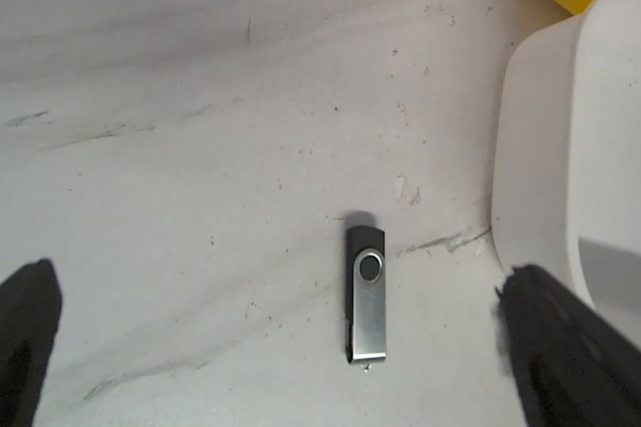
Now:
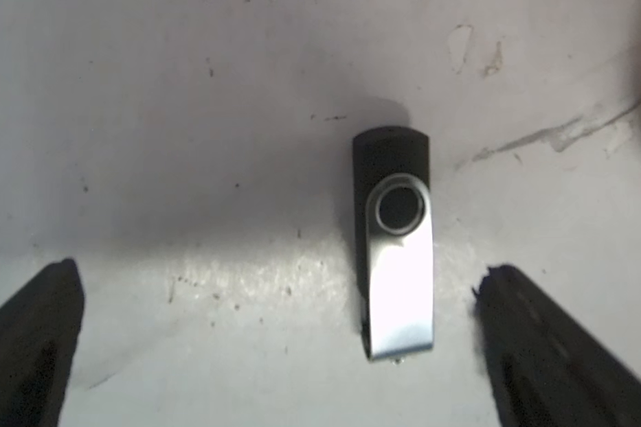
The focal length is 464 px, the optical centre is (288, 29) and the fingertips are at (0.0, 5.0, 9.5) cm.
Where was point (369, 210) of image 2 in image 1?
[354, 268]
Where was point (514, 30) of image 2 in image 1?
[425, 181]
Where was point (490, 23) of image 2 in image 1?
[414, 176]
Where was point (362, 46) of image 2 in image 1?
[352, 181]
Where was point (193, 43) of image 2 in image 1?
[273, 170]
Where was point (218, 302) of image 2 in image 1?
[270, 321]
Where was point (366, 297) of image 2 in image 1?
[351, 323]
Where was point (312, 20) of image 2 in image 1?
[329, 165]
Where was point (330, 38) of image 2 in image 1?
[337, 175]
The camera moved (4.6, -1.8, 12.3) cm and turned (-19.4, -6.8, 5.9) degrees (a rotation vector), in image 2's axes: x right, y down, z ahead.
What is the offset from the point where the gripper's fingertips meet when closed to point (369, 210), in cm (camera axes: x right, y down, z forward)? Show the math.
Match in image 1: (354, 268)
Lens distortion: small, but non-square pixels can throw off triangulation
Estimated depth ~ 11.2 cm
Right of the camera ~ 2.0 cm
Down from the camera ~ 4.1 cm
Offset = (right, down, depth) - fingertips = (2.0, 4.1, 11.2) - (0.0, 5.0, 9.5) = (2.0, -0.9, 1.7) cm
Between the fingers? no
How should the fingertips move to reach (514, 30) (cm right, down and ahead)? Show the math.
Match in image 1: (425, 181)
Lens distortion: small
Without the rotation = (425, 181) rotated by (19.4, 6.8, -5.9) degrees = (487, 4)
Parallax in x = 487 - 514 = -27 px
Pixels from centre = 487 - 288 = 199 px
Depth = (focal length * move right - pixels from centre * move ahead) / parallax = (464 * 4.6 - 199 * 12.3) / (-27) = (2134.4 - 2447.7) / (-27) = -313.3 / (-27) = 11.6 cm
Right of the camera = (x - centre x) * depth / focal length = (514 - 288) * 11.6 / 464 = 5.6 cm
Down from the camera = (y - centre y) * depth / focal length = (30 - 29) * 11.6 / 464 = 0.0 cm
Offset = (right, down, depth) - fingertips = (5.6, 0.0, 11.6) - (0.0, 5.0, 9.5) = (5.6, -5.0, 2.1) cm
Between the fingers? no
